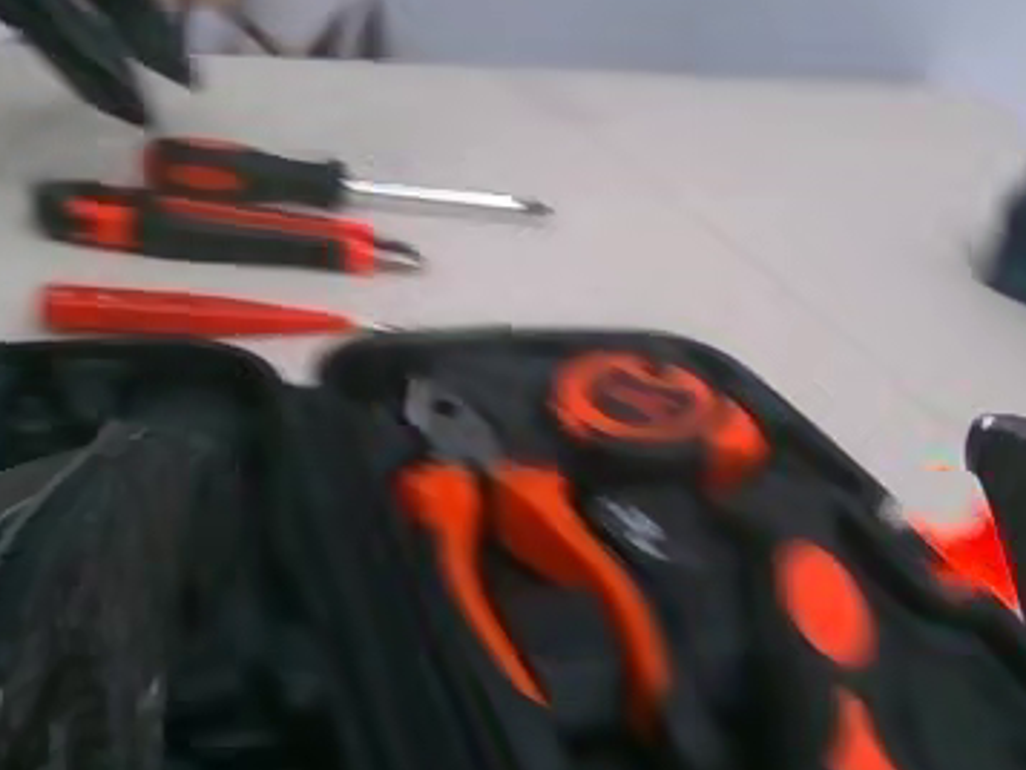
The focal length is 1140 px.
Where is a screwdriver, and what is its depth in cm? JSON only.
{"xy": [202, 168], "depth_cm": 49.7}
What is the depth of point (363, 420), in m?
0.32
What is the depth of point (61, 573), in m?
0.07
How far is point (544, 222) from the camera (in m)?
0.54
